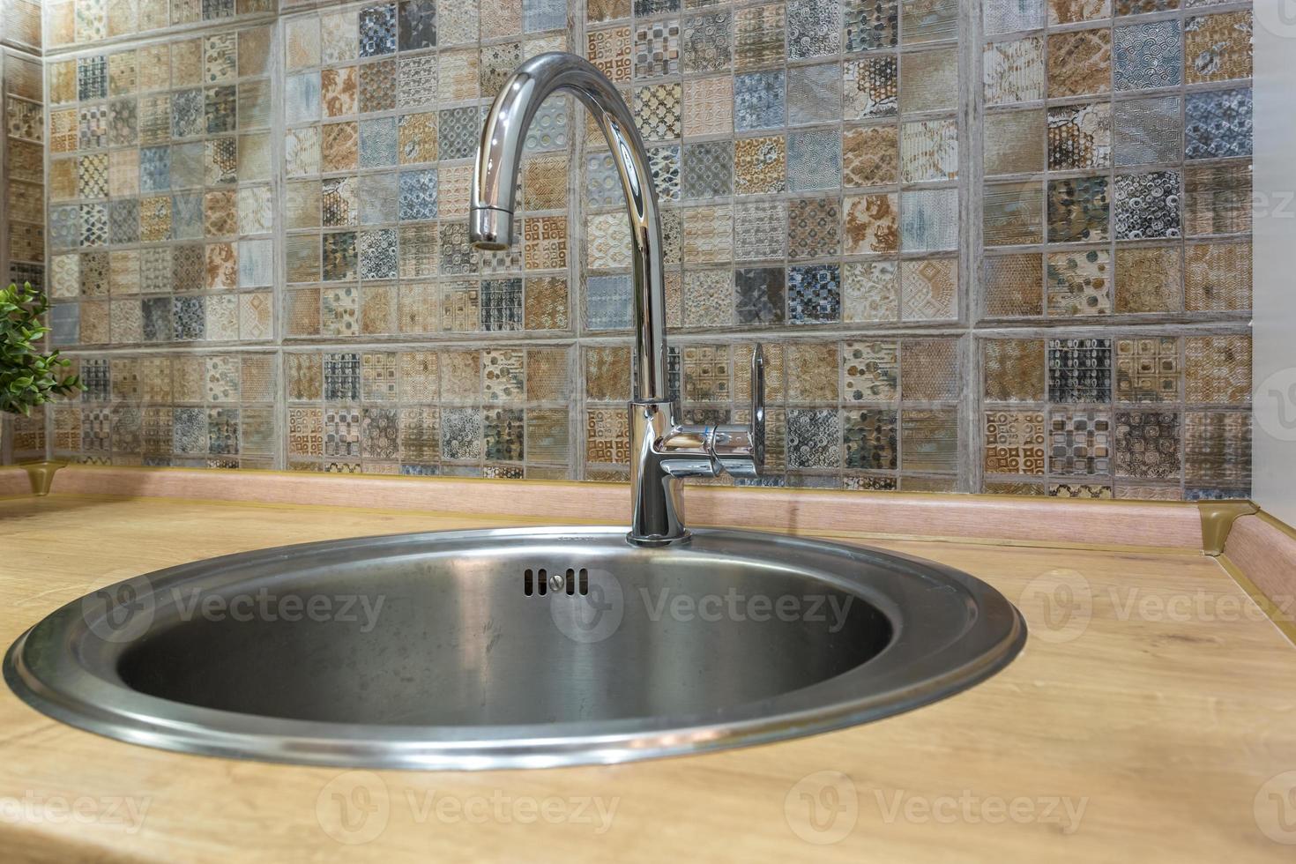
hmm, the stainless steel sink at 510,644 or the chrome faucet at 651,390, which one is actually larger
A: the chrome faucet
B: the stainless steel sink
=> B
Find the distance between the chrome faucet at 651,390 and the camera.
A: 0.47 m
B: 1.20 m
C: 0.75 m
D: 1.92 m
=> C
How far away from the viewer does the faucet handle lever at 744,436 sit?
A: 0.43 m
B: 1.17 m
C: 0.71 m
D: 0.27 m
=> C
